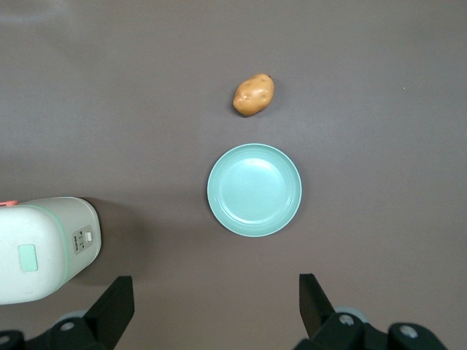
**How far the fingers are from the pale green button, in cm? Reply in plain English.**
Something like 44.2cm.

